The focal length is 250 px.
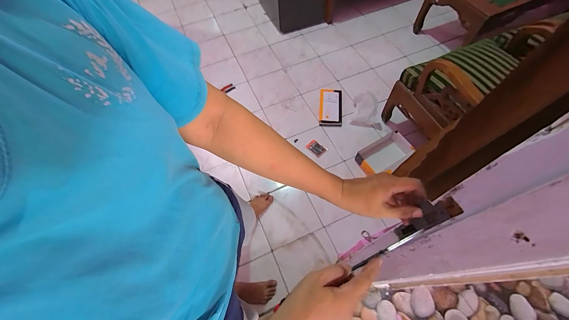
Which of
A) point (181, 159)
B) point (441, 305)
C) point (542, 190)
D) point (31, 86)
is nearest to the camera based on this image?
point (31, 86)

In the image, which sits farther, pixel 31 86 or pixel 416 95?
pixel 416 95

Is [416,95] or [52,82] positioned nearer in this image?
[52,82]

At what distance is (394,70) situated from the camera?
1.803 m

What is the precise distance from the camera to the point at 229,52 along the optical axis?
205.2cm

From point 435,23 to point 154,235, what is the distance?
257.0 cm

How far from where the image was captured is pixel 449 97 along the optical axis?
1.113m

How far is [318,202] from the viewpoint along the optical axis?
54.00 inches

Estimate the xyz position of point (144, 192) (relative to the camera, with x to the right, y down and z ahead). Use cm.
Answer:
(-13.1, 3.1, 23.3)

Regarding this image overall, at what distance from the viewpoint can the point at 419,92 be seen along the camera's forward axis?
124.2cm

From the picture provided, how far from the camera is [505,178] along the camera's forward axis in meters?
0.238

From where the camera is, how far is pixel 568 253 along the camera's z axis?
204mm

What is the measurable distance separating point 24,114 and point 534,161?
1.239 ft

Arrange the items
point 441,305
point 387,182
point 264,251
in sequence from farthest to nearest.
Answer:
point 264,251 > point 441,305 > point 387,182

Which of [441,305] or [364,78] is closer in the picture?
[441,305]

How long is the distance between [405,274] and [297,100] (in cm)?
142.3

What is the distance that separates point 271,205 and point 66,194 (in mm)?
1247

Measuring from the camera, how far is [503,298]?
85.4cm

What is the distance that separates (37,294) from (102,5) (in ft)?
0.767

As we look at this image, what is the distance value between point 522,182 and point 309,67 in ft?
6.152

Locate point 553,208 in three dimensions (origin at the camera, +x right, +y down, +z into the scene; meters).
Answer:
(0.217, 0.039, 0.201)

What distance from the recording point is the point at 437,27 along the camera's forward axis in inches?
80.19

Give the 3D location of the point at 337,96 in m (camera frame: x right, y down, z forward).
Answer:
(0.367, -0.437, 1.706)
